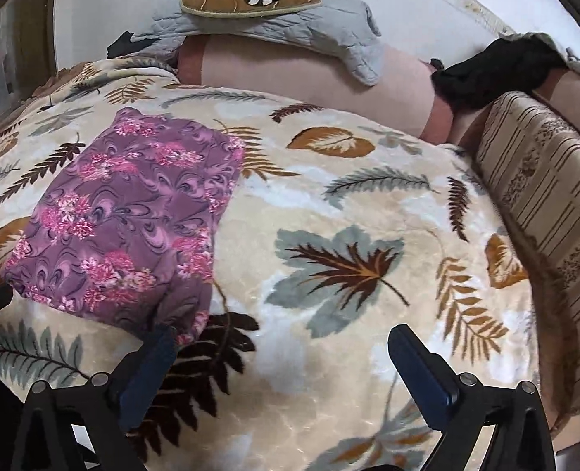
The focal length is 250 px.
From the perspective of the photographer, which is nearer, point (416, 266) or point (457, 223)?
point (416, 266)

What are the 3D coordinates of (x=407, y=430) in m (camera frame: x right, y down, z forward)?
(0.108, 0.172, 0.161)

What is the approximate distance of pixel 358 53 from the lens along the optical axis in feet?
1.53

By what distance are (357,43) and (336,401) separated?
2.146 feet

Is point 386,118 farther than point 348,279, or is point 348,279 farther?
point 386,118

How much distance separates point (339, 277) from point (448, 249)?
188mm

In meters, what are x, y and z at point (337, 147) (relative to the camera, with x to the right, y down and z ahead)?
(0.084, -0.155, 0.425)

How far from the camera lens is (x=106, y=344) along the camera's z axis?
0.492 ft

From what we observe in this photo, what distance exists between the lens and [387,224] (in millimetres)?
309

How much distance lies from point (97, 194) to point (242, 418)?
21.8 cm

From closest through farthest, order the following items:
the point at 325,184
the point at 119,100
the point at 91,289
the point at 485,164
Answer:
the point at 91,289 < the point at 325,184 < the point at 119,100 < the point at 485,164

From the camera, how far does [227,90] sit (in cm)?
53.1

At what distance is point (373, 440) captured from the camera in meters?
0.15

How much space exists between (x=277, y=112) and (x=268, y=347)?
0.44m

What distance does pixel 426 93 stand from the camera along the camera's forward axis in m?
0.55

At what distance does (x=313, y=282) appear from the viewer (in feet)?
0.76

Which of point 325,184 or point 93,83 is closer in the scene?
point 325,184

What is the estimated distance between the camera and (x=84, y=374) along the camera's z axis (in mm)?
128

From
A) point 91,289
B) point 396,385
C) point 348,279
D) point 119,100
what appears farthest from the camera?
point 119,100

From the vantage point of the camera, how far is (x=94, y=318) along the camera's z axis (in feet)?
0.48

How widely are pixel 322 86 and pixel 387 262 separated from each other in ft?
1.65

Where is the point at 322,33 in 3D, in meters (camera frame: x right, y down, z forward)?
(0.076, -0.456, 0.435)

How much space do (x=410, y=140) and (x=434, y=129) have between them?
0.14 meters
